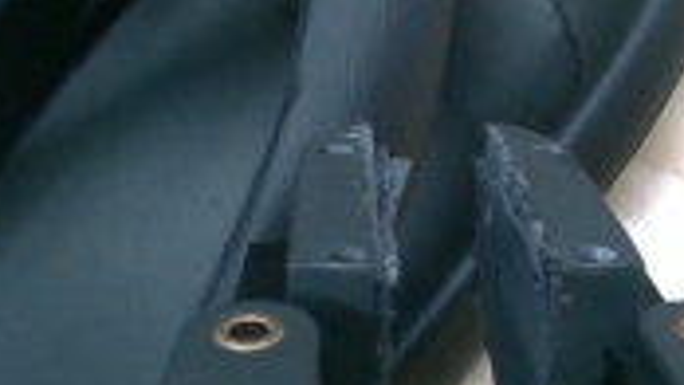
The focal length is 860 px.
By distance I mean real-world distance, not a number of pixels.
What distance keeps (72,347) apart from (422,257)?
0.072 metres

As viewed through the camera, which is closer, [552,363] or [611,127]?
[552,363]

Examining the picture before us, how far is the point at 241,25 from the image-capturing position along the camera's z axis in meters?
0.188

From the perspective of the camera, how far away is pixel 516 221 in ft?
0.286

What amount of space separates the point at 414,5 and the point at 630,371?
0.065 meters

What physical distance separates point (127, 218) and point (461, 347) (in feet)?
0.239

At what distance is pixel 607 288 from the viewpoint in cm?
7.4

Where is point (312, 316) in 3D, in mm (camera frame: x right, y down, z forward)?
(-3, 11, 76)

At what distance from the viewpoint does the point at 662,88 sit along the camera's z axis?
157mm

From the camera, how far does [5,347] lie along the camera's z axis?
17.0cm

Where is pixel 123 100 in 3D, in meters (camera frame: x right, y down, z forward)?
(-0.047, -0.020, 0.186)

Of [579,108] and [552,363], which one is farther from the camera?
[579,108]

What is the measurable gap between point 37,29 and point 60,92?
0.016 m

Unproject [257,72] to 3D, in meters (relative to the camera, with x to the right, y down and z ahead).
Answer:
(-0.018, -0.026, 0.182)

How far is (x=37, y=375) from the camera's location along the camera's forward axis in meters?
0.167

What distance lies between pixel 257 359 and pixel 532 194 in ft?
0.111

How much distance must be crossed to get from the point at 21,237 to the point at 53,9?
0.048m

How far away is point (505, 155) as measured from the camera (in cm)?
9.6

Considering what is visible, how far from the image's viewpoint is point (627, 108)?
152 millimetres

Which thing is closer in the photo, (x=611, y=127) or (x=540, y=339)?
(x=540, y=339)

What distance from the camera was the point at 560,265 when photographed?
74mm
